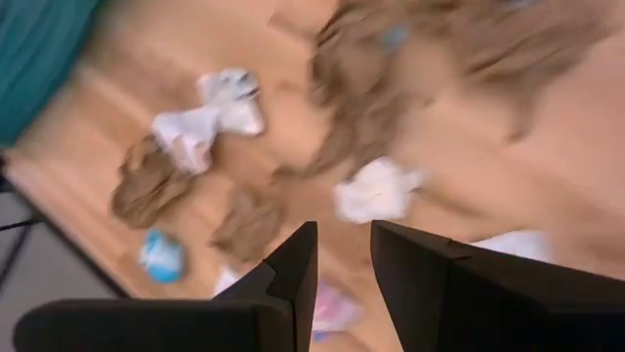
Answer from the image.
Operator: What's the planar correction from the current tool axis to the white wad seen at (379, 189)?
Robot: Right: 2 inches, down: 2 inches.
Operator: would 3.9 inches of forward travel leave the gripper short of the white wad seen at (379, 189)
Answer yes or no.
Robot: Yes.
